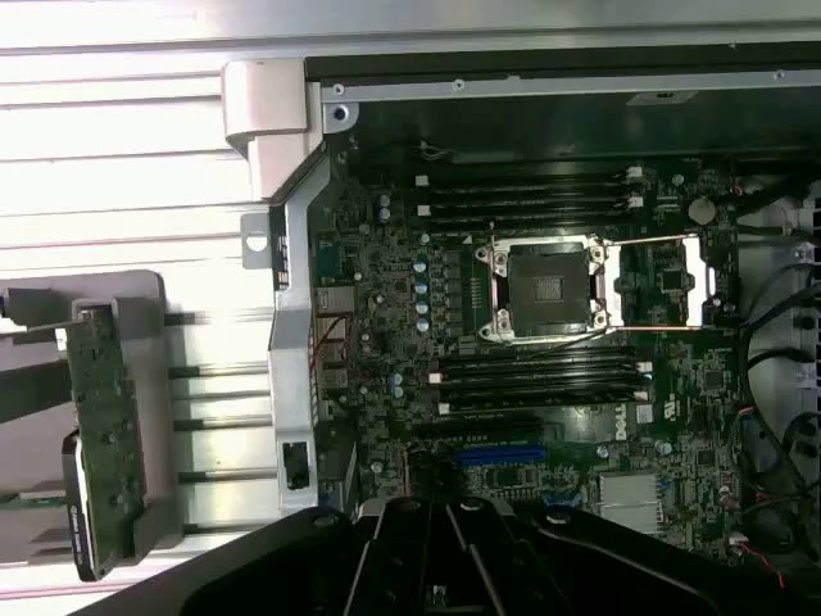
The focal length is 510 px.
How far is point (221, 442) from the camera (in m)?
0.378
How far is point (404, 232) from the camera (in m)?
0.357
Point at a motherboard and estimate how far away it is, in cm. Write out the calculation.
Pixel: (526, 326)
Edges: (523, 166), (529, 502)
Apparent span = sqrt((529 - 523)**2 + (502 - 166)**2) = 336 px
True span ~ 24.2 cm
Depth = focal length * true span / apparent span = 510 * 24.2 / 336 = 36.7 cm
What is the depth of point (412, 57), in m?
0.206
